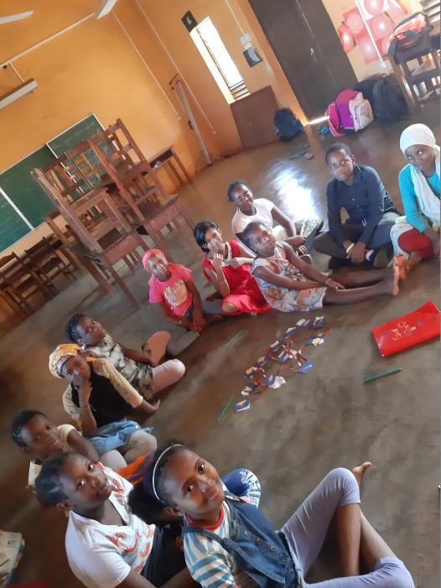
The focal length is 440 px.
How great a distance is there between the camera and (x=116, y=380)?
2.96m

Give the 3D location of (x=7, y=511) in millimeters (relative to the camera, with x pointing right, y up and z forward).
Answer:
(-1595, -1630, 3281)

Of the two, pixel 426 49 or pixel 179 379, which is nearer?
pixel 179 379

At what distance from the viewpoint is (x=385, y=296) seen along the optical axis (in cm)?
292

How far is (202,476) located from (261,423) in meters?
1.35

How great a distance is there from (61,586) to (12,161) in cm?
799

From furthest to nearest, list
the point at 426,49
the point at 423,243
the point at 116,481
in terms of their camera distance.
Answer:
the point at 426,49
the point at 423,243
the point at 116,481

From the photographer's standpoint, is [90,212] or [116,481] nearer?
[116,481]

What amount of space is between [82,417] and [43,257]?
5.50 m

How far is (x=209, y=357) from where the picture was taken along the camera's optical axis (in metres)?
3.59

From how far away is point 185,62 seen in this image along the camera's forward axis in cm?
970

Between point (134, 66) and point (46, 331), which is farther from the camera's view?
point (134, 66)

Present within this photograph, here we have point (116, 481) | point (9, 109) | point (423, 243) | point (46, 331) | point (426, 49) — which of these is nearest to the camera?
point (116, 481)

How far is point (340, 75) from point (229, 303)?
5.41 meters

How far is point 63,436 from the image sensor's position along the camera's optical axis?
258 cm

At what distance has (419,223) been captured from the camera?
2.76 meters

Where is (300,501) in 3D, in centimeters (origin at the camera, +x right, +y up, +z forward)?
(39, -100, 211)

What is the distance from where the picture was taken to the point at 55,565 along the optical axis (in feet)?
8.58

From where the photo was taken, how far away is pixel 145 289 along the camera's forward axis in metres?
5.73

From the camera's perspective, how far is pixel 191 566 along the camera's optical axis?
1327 millimetres

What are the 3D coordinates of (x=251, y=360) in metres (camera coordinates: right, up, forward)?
(0.23, -0.49, 3.24)

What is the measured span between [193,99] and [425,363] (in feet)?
31.1

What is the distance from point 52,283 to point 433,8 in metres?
7.28
